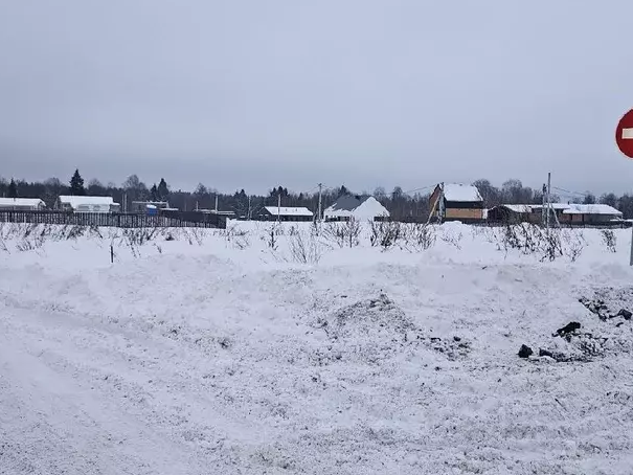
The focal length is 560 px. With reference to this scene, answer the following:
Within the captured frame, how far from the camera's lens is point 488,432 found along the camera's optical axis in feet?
15.3

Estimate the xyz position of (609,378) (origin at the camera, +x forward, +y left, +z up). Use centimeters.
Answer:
(575, -295, -143)

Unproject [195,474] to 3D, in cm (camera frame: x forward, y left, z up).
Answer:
(394, 86, -168)

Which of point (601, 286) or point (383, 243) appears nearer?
point (601, 286)

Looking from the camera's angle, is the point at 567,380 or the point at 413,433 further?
the point at 567,380

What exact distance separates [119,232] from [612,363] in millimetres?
20362

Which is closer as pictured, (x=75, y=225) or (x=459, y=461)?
(x=459, y=461)

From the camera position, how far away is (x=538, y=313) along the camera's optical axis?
289 inches

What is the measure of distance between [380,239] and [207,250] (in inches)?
166

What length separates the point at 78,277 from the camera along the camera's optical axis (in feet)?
32.9

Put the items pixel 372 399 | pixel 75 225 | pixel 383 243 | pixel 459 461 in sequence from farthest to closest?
pixel 75 225
pixel 383 243
pixel 372 399
pixel 459 461

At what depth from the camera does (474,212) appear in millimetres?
68369

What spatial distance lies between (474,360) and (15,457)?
15.0 ft

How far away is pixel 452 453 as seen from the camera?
428cm

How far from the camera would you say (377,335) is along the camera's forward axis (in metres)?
7.05

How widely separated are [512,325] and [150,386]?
14.5 ft

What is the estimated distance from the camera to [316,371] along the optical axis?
613 centimetres

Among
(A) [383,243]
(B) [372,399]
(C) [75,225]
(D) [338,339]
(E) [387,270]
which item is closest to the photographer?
(B) [372,399]

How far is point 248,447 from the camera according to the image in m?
4.39

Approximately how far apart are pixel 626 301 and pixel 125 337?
21.8 ft

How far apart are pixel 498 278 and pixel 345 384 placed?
133 inches

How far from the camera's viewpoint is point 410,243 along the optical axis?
12.7m

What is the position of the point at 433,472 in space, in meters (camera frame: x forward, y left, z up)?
(3.99, -0.83, -1.67)
